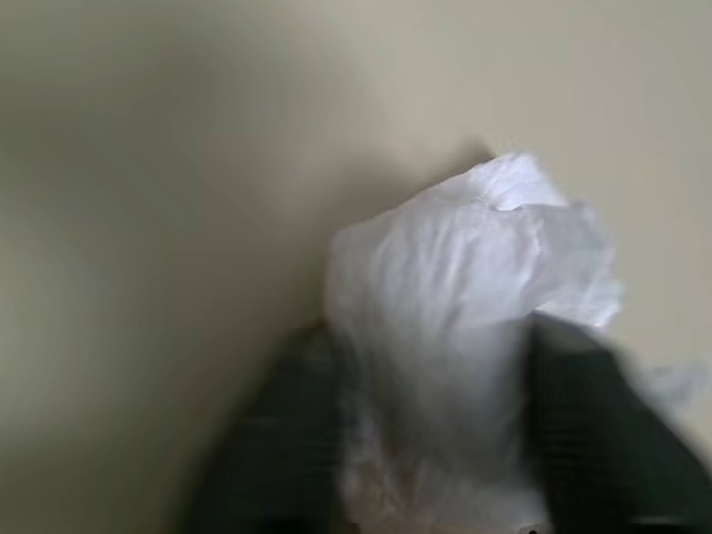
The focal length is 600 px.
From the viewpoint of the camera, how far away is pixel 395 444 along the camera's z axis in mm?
89

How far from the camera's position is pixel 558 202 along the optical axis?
0.401ft

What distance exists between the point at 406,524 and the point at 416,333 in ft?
0.113

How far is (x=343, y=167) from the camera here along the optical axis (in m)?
0.123

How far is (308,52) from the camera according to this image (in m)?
0.127

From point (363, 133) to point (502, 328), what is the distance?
0.061 meters

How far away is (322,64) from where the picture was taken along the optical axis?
12.8cm

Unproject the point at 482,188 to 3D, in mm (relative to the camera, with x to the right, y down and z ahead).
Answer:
(23, -14, 109)

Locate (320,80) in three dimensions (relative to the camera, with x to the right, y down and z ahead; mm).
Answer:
(-7, -38, 126)

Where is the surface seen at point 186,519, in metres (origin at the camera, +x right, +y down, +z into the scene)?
(-0.018, 0.027, 0.062)

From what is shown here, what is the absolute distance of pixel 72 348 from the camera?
0.086m

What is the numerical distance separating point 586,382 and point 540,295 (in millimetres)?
21

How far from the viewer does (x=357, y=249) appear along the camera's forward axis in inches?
3.57

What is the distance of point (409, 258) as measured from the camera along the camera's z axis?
0.086 metres

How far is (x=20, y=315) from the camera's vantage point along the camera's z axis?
0.276 feet

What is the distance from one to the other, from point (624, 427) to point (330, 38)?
0.327ft

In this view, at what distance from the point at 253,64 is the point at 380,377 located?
0.067m

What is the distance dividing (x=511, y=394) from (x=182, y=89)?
0.075 meters
